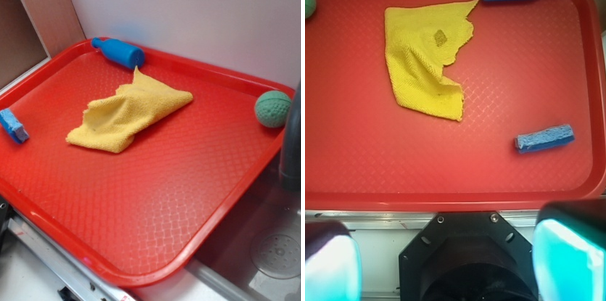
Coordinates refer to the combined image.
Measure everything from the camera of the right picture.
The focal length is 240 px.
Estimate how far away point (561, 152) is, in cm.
31.6
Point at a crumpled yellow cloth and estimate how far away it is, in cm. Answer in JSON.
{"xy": [425, 57], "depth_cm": 30.7}
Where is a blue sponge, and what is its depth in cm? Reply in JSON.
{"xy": [544, 139], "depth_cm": 29.7}
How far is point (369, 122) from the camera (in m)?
0.314
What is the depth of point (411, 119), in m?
0.315
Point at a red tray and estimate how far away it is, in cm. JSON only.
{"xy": [445, 173], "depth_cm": 31.0}
